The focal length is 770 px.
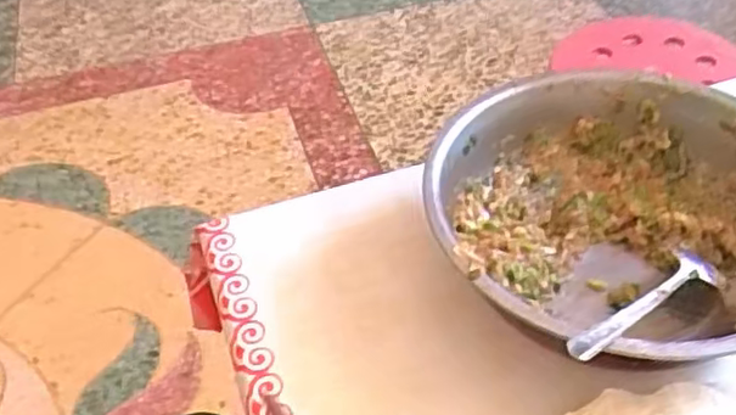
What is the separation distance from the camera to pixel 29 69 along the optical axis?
190.6cm

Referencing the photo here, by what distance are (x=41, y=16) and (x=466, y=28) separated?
1.142 m

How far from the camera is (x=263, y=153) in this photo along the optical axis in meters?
1.637

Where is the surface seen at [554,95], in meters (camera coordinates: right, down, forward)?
(0.137, -0.083, 0.563)

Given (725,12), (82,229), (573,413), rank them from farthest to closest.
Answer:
(725,12), (82,229), (573,413)

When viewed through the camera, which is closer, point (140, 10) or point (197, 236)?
point (197, 236)

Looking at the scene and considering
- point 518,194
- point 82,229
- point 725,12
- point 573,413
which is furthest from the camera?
point 725,12

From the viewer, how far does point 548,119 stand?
572 mm

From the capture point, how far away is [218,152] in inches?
64.37

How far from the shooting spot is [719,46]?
124.8 centimetres

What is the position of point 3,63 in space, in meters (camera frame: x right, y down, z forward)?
(-0.904, -0.356, 1.936)

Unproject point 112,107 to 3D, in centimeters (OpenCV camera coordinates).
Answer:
(-57.9, -22.6, 176.3)

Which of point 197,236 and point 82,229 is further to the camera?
point 82,229

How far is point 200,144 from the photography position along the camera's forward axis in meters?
1.650

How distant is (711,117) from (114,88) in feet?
5.202

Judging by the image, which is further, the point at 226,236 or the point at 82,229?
the point at 82,229

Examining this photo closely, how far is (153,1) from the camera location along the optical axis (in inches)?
84.00

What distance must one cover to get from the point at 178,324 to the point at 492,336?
92.9cm

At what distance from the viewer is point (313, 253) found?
21.68 inches

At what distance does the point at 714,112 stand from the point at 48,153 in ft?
4.813

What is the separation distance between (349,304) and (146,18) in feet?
5.811

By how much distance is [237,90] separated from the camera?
5.937 ft

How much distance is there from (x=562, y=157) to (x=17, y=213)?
1267mm
